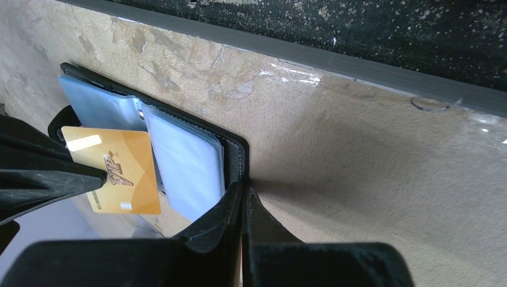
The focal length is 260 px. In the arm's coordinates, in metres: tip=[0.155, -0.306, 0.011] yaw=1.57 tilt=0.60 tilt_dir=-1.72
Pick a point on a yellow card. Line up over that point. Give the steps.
Yellow card: pixel (113, 150)
Spot straight below the gripper: (247, 183)
Error right in the image: about -0.093 m
Error up in the image: about -0.004 m
Image right, in the arm's axes = (cos(yaw), sin(yaw)) = (cos(1.57), sin(1.57)) = (0.001, 1.000)
Image up, in the arm's axes = (-sin(yaw), cos(yaw)) = (-1.000, 0.001)
Move = error right * image right + error up * image up = -0.093 * (0.001, 1.000) + (-0.004) * (-1.000, 0.001) = (0.004, -0.093) m
Goal = tip + move = (0.155, -0.306) + (0.004, -0.093) = (0.159, -0.399) m
Length of the move = sqrt(0.004^2 + (-0.093)^2) = 0.093 m
Lined up before moving (within 0.02 m)? 0.093 >= 0.02, so no
